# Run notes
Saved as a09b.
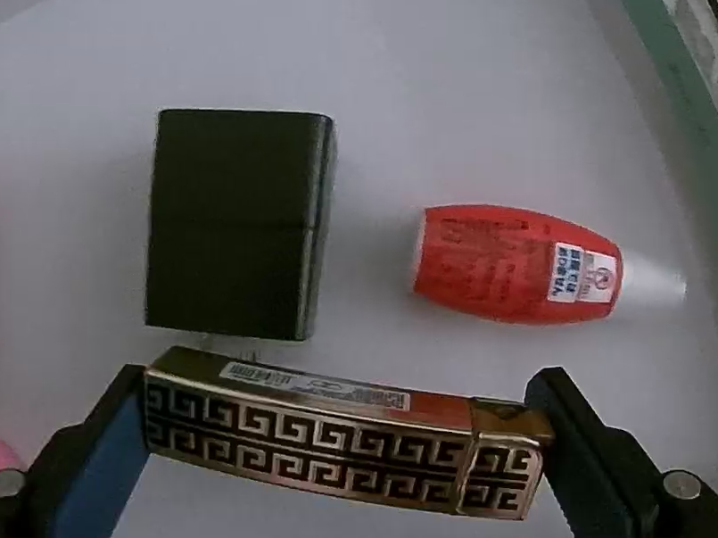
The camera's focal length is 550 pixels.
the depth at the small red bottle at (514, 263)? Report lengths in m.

around 0.124 m

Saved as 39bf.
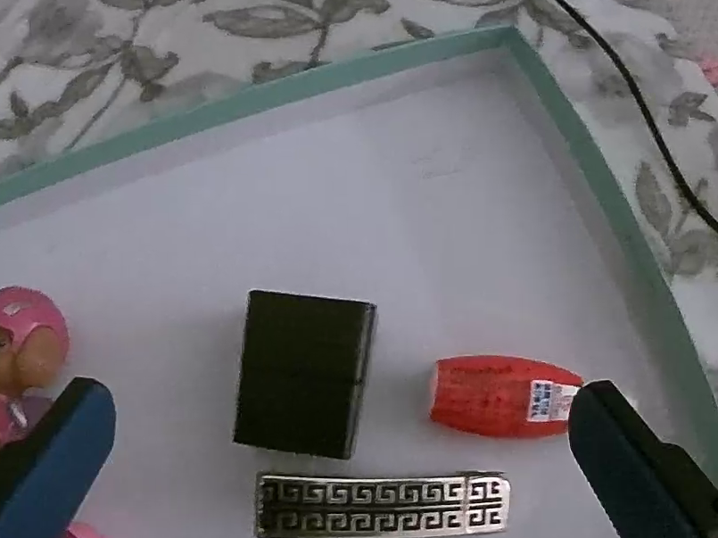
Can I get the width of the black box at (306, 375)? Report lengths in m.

around 0.040 m

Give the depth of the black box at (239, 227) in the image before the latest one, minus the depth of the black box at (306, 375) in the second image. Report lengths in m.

-0.048 m

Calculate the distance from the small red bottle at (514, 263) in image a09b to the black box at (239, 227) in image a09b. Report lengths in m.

around 0.064 m

